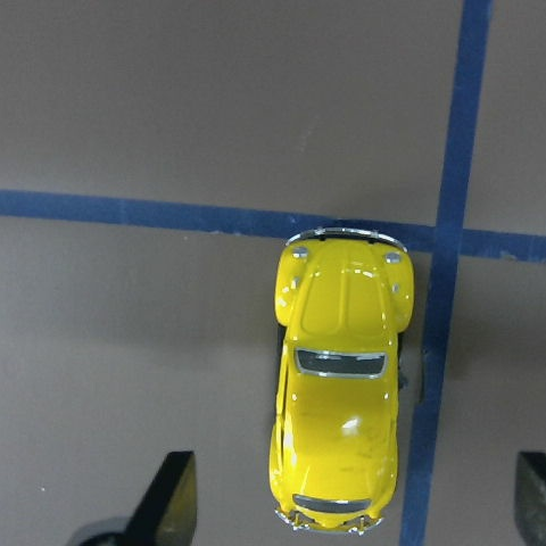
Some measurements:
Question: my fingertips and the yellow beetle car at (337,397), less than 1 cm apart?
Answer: no

